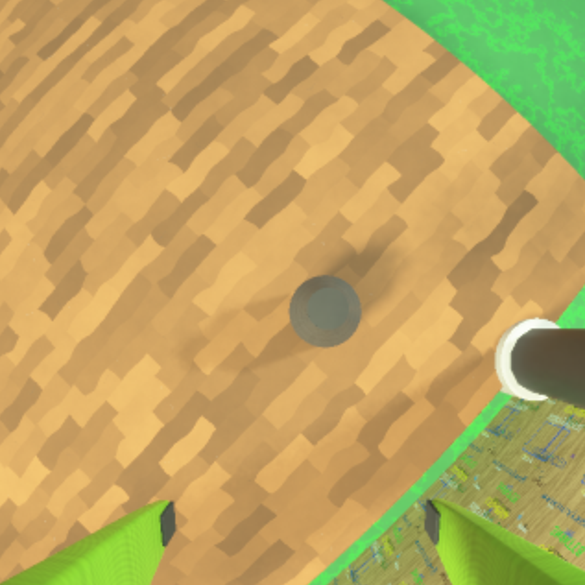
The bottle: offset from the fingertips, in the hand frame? That's 1.9 cm right, 7.5 cm up and 19.3 cm forward.
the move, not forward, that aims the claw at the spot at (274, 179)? Jog 2.7 cm left and 22.1 cm up.
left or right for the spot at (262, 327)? That's left.
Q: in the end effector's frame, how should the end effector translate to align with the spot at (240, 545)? 6.6 cm left and 18.2 cm down, then it's aligned.
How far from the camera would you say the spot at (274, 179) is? Roughly 51.4 cm from the viewpoint.
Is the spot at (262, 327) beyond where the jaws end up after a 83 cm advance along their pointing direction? no
